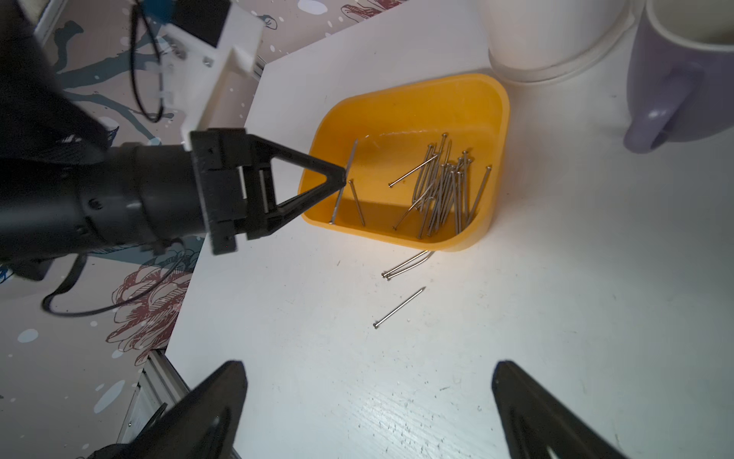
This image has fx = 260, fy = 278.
Along the camera's viewing axis, point (169, 310) is six hundred thirty-one millimetres out.
The distance between the lens and point (414, 334) is two hundred seventy-six millimetres.
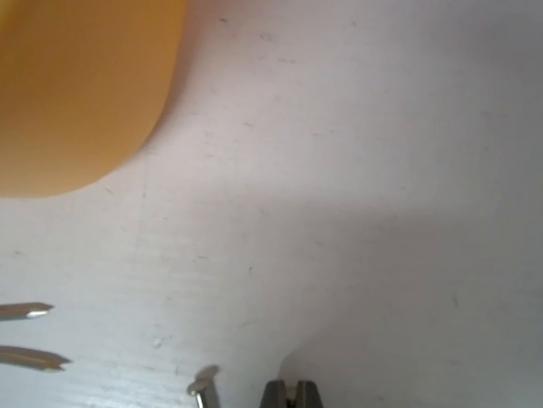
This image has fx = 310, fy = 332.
Along the camera's viewing axis, point (536, 298) is ninety-four millimetres out.
The distance between the lens and point (227, 199) is one hundred one millimetres.
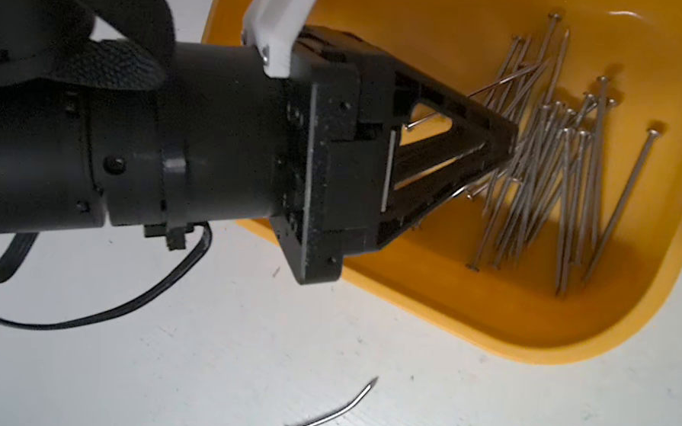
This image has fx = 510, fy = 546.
Along the camera's viewing axis, point (162, 62) is one hundred thirty-one millimetres out.
The distance between the lens and point (549, 69) is two hundred forty-eight millimetres.
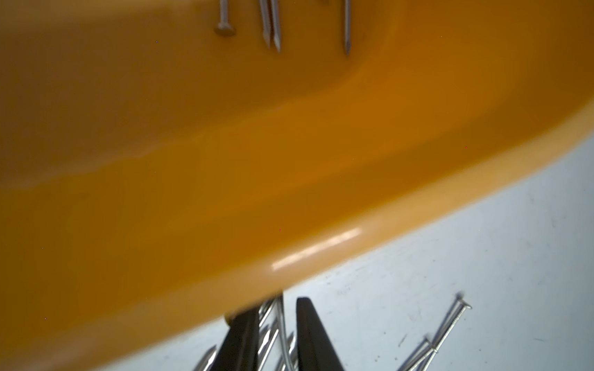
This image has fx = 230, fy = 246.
Along the camera's viewing axis, point (320, 302) is one hundred fifteen millimetres out.
The distance between the lens and point (441, 258) is one hundred thirty-six millimetres.
